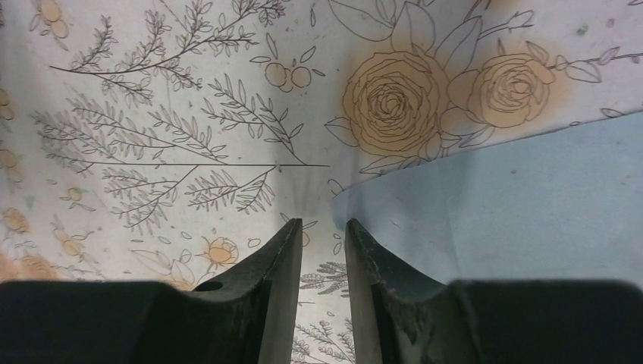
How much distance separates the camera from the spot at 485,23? 11.0 centimeters, roughly.
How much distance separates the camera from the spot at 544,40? 10.8 centimeters, roughly.
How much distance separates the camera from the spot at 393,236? 15.0 centimeters, roughly.
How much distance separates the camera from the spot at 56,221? 19.5 centimeters, roughly.
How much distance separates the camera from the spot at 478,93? 11.9 centimeters, roughly.
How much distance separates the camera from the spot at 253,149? 14.7 centimeters, roughly.
